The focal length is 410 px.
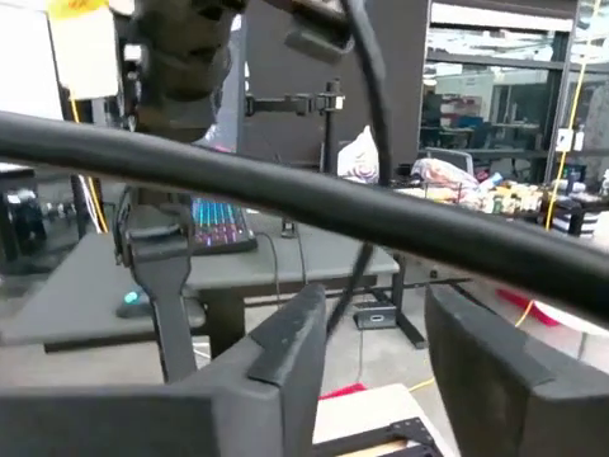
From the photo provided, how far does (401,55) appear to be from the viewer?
3.293 m

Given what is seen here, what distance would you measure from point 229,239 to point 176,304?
459mm

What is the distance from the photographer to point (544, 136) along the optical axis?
378.5 cm

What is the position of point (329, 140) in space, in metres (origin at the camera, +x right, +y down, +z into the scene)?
(0.085, -0.288, 1.343)

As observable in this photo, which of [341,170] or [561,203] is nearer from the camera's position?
[561,203]

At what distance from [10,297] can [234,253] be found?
253.9 centimetres

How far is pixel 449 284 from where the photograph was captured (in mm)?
3183

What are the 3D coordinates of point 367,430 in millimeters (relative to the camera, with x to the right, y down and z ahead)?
(111, 354, 706)

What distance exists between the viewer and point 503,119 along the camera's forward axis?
368.0cm

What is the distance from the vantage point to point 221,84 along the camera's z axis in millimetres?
306

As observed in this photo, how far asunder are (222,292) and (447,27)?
3.405 meters

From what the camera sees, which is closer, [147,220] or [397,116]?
[147,220]

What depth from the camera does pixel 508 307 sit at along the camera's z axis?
2791 millimetres

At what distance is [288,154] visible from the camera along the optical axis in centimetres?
317.2

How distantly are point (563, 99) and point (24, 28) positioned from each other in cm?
427.1

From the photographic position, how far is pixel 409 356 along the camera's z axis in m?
2.275

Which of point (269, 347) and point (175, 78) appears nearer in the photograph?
point (269, 347)
